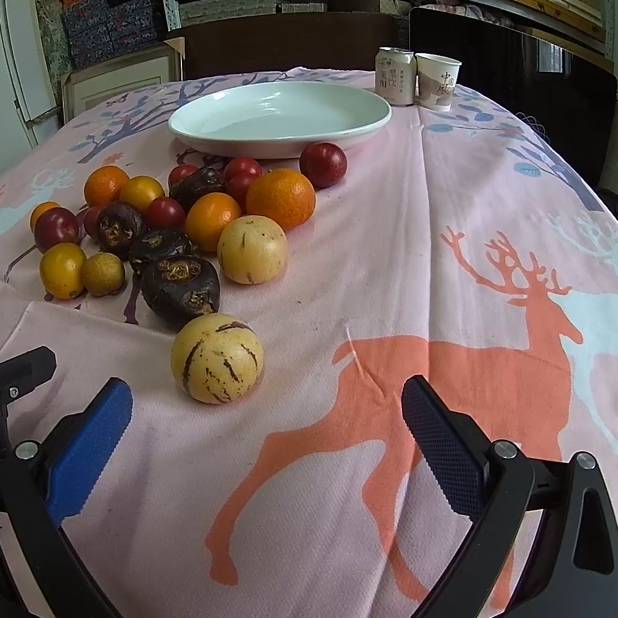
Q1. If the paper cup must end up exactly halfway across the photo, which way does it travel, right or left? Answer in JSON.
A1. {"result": "left"}

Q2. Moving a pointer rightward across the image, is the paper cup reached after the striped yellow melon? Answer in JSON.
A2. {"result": "yes"}

